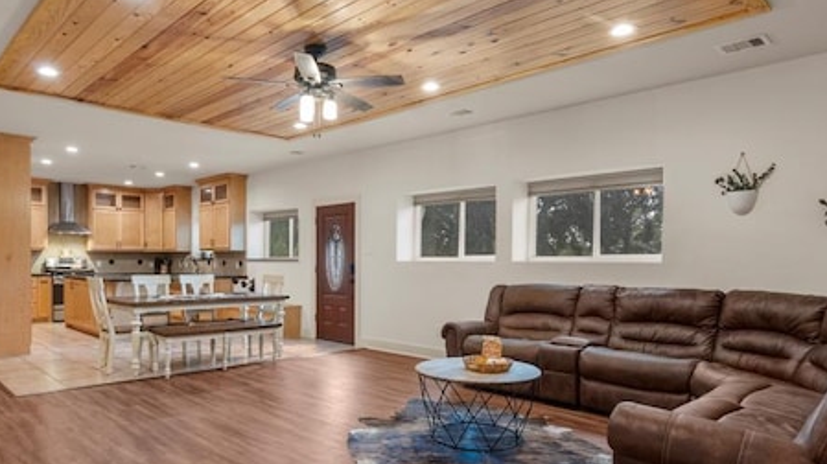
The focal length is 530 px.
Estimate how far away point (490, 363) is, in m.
3.43
